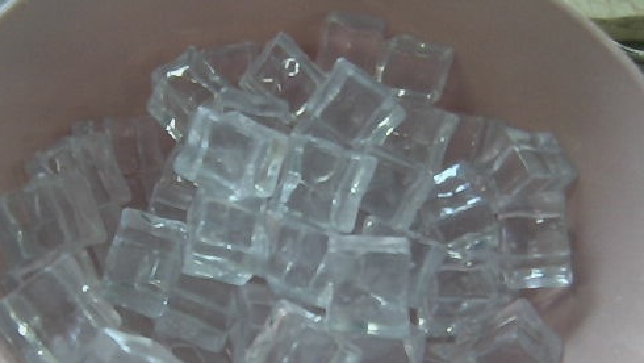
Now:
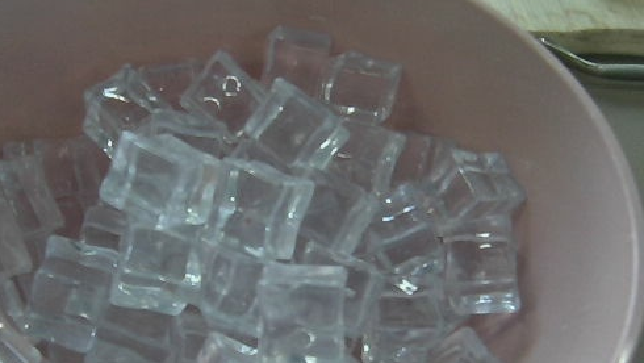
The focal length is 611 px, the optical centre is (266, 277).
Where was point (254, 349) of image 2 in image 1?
[318, 316]
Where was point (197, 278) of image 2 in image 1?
[264, 249]
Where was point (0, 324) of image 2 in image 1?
[85, 287]
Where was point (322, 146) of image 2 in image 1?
[380, 125]
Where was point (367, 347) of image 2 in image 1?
[422, 320]
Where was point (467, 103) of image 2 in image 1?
[519, 84]
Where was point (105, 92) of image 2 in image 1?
[170, 73]
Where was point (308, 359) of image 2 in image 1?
[370, 326]
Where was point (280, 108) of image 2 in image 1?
[340, 87]
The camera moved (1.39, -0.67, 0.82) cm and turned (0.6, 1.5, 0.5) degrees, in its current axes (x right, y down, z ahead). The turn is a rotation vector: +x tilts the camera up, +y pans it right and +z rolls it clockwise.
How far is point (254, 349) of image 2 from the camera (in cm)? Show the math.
Match in image 1: (318, 316)
Lens distortion: small
With the camera's turn undone = (318, 316) rotated by (-0.6, -1.5, -0.5) degrees = (302, 322)
Disparity in x = 302 - 254 = 48 px
Pixels from centre = 302 - 266 = 36 px
Depth = (focal length · move right - pixels from centre · move ahead) / disparity = (611 · 1.39 - 36 · 0.82) / 48 = (849.29 - 29.52) / 48 = 819.77 / 48 = 17.1 cm
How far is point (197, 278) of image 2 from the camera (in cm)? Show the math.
Match in image 1: (264, 249)
Lens distortion: small
With the camera's turn undone = (264, 249) rotated by (-0.6, -1.5, -0.5) degrees = (248, 255)
Disparity in x = 248 - 197 = 51 px
Pixels from centre = 248 - 266 = -18 px
Depth = (focal length · move right - pixels from centre · move ahead) / disparity = (611 · 1.39 - (-18) · 0.82) / 51 = (849.29 - (-14.76)) / 51 = 864.05 / 51 = 16.9 cm
